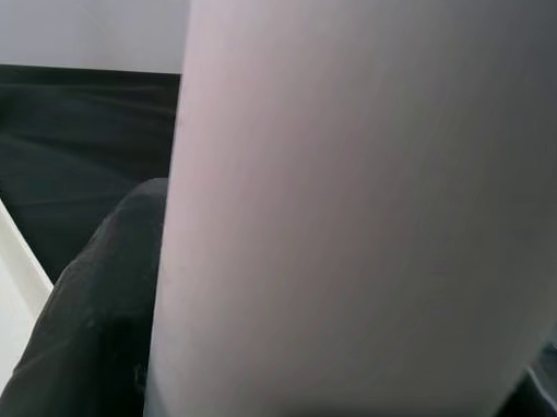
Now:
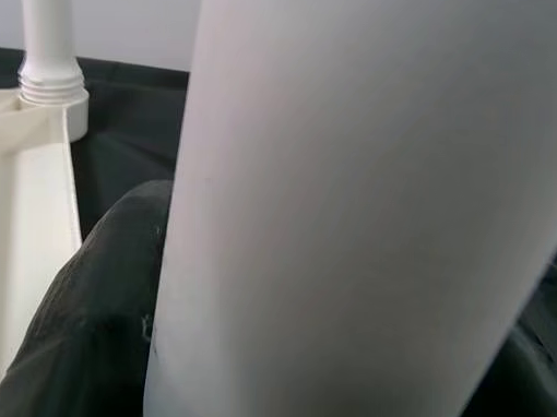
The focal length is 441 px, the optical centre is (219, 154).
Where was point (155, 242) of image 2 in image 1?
on the gripper
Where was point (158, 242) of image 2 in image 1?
on the gripper
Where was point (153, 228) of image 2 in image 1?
on the gripper
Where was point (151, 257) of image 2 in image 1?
on the gripper
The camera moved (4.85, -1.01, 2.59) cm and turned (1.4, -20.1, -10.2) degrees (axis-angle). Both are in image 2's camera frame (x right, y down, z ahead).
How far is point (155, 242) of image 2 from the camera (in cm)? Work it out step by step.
Same point in image 1: it moves with the camera, so can't triangulate
Estimated depth: about 6.7 cm
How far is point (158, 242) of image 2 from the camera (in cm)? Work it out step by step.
Same point in image 1: it moves with the camera, so can't triangulate
Estimated depth: about 6.7 cm
